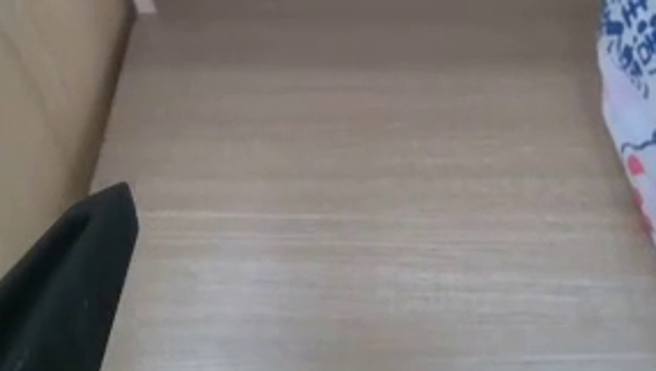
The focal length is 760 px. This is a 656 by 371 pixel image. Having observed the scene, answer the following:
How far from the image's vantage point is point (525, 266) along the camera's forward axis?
18.51 inches

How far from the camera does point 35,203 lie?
0.482m

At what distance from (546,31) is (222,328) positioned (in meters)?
0.340

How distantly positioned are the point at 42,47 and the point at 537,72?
340 millimetres

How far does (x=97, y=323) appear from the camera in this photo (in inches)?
4.44

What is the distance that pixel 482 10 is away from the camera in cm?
61.4

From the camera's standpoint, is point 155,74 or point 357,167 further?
point 155,74

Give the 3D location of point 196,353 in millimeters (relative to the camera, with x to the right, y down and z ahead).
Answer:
(-77, 98, 444)

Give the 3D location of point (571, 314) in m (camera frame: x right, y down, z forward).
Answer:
(0.144, 0.077, 0.449)

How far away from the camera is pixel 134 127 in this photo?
547 millimetres

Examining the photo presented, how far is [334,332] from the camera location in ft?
1.468

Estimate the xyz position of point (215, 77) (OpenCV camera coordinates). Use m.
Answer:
(-0.084, -0.078, 0.576)

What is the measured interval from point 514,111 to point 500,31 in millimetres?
84

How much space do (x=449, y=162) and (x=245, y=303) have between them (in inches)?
6.63

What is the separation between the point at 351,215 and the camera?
1.633ft

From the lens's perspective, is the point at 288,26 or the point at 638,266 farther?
the point at 288,26

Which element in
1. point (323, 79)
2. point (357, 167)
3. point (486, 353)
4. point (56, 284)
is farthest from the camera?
point (323, 79)

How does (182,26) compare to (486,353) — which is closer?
(486,353)

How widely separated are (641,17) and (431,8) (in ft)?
0.595

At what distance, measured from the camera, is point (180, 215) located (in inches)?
19.77

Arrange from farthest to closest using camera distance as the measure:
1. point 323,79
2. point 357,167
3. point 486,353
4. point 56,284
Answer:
1. point 323,79
2. point 357,167
3. point 486,353
4. point 56,284

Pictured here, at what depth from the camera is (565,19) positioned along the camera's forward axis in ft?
1.989

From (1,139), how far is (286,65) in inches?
8.50
